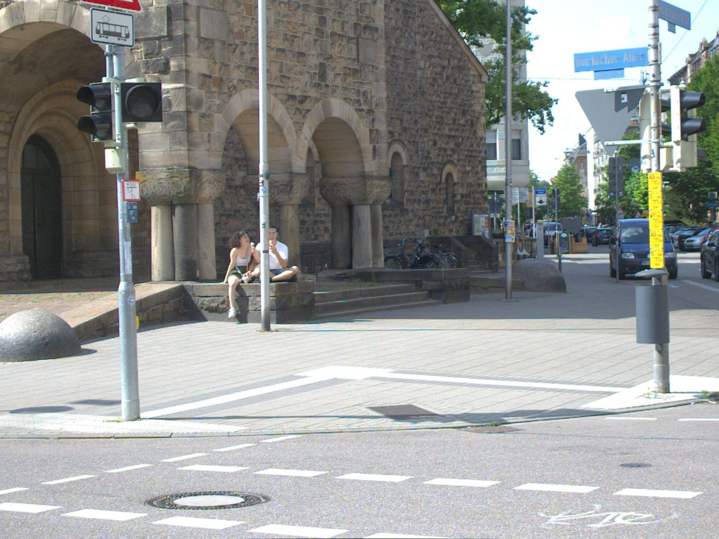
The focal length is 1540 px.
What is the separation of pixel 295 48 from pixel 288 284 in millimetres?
5317

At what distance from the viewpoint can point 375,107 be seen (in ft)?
99.2

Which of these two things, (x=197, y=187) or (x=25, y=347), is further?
(x=197, y=187)

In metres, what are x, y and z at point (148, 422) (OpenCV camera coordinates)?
(-1.94, 1.39, 14.13)

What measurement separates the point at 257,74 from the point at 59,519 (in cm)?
1841

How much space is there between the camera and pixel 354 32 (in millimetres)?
29653

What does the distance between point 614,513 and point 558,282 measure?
26.4m

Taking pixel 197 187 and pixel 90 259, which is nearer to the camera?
pixel 197 187

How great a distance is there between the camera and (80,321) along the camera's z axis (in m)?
20.8

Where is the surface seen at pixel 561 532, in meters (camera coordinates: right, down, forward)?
(1.10, 1.41, 8.33)

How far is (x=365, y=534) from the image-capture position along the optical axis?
8322mm

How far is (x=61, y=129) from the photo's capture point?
1244 inches

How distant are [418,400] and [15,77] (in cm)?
1573

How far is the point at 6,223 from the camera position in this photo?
2897 centimetres

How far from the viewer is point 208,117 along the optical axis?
2540 cm

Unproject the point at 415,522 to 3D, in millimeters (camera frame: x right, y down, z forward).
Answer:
(324, 1442, 8830)

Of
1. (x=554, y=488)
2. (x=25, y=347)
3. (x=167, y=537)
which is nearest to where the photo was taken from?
(x=167, y=537)

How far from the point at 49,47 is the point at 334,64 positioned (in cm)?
537

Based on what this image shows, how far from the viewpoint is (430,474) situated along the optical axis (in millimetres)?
10553

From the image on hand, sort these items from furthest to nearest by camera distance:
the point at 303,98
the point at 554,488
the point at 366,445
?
the point at 303,98 > the point at 366,445 > the point at 554,488

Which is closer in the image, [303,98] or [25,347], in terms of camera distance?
[25,347]

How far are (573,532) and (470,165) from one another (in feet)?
147

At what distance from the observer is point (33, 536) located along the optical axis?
8.44 meters
